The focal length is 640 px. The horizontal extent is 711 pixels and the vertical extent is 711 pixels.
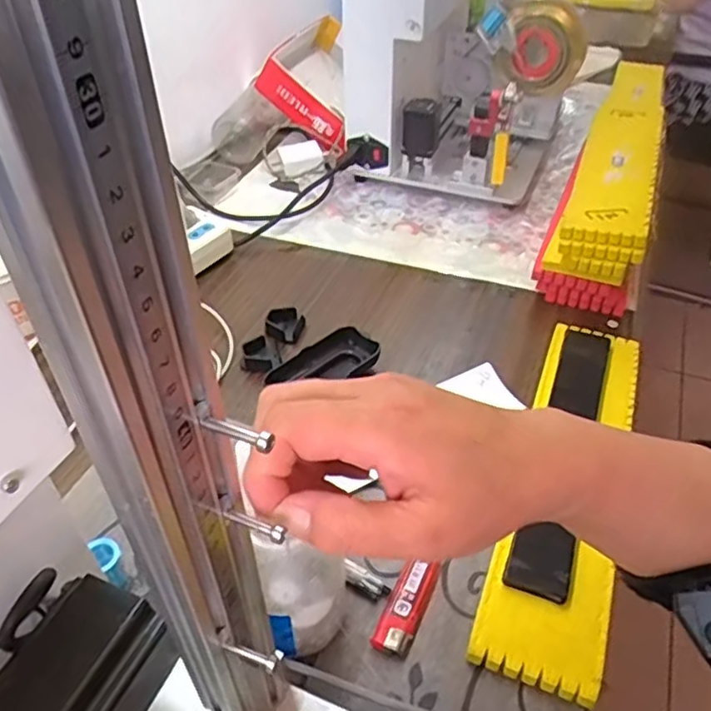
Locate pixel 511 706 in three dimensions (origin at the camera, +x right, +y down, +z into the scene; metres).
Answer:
(0.096, 0.216, 0.394)

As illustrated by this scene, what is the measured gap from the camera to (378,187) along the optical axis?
0.871 m

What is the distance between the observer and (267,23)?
3.306 feet

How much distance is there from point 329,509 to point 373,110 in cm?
68.5

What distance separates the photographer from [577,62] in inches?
33.65

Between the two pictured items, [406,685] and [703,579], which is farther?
[406,685]

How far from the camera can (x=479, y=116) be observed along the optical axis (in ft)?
2.543

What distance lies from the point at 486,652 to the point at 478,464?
0.715 feet

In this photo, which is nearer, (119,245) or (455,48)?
(119,245)

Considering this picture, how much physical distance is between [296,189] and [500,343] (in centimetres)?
37.7

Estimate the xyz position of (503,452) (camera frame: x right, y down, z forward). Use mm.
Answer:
(59, 39, 255)

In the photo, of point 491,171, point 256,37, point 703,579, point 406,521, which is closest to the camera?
point 406,521

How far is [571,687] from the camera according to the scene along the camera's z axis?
39.0 centimetres

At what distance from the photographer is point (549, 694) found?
1.300 feet

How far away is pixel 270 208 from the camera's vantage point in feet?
2.875

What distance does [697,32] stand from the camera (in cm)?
146.6

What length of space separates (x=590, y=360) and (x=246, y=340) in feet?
1.080

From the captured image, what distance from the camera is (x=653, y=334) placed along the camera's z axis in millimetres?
1530

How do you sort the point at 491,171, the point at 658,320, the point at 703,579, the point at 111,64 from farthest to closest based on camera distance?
the point at 658,320
the point at 491,171
the point at 703,579
the point at 111,64

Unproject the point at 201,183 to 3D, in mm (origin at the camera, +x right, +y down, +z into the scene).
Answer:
(-214, -238, 887)

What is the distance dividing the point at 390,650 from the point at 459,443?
22.6cm

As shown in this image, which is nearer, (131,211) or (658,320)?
(131,211)

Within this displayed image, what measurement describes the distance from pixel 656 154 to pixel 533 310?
0.248 metres
